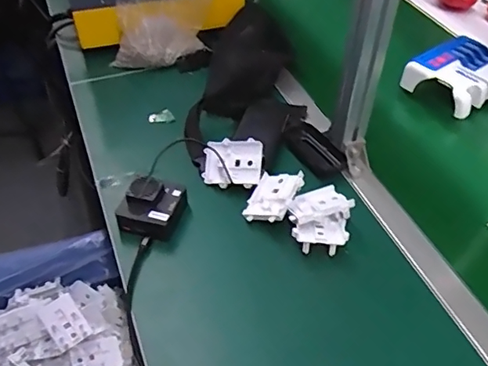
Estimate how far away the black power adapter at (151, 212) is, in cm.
66.9
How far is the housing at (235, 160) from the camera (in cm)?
73.3
